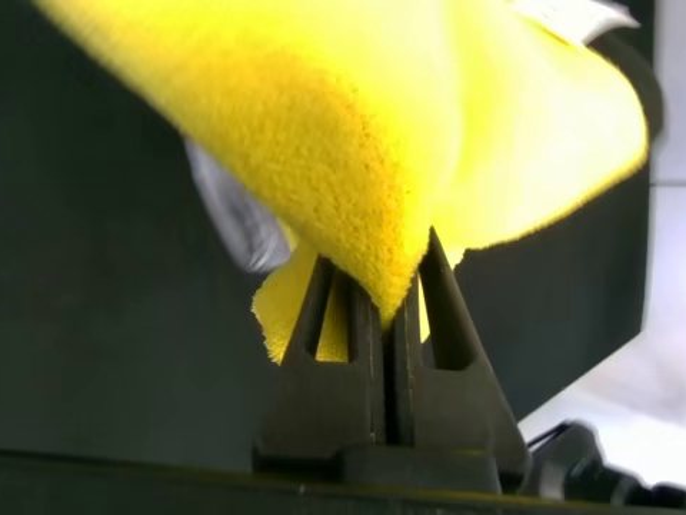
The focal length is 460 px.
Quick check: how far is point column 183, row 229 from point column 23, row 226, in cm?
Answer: 9.2 centimeters
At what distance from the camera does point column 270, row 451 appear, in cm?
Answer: 6.9 centimeters
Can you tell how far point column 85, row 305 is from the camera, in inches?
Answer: 11.1 inches
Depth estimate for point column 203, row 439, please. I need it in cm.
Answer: 33.7 centimeters
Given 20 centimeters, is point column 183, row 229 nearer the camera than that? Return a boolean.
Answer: false
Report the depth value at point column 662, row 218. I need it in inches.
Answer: 26.6 inches
